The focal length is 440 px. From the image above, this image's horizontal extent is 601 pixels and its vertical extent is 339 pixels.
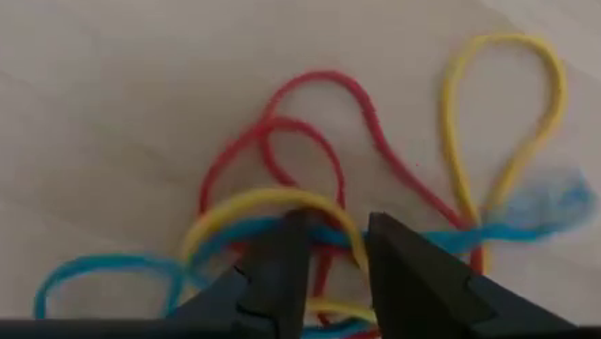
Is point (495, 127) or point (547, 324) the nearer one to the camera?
point (547, 324)

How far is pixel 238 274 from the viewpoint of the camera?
71 mm

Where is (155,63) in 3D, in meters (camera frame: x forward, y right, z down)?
(0.094, -0.031, -0.023)

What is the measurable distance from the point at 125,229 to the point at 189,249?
15mm

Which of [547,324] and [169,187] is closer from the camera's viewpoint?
[547,324]

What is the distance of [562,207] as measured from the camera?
0.12 meters

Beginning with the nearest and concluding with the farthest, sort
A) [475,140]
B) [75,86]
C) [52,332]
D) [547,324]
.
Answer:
[52,332], [547,324], [75,86], [475,140]

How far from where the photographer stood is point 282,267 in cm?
7.4

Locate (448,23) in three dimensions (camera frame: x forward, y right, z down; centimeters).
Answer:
(10.8, 3.7, -3.6)

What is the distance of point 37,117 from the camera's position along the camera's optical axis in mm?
91

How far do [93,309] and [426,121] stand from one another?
0.09m

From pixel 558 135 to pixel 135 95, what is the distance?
109 mm

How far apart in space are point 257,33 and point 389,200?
0.169ft

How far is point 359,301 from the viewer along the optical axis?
0.11 metres

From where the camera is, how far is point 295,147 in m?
0.10

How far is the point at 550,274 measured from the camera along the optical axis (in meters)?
0.12

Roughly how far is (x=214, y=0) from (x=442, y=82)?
0.193 feet

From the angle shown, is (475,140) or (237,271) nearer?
(237,271)

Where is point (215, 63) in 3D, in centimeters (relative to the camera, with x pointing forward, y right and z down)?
(9.7, -1.9, -2.4)

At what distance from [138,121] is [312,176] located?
0.135 ft

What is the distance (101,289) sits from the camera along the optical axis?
0.322ft

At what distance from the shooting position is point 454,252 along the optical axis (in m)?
0.12

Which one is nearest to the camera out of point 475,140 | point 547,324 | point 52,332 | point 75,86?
point 52,332
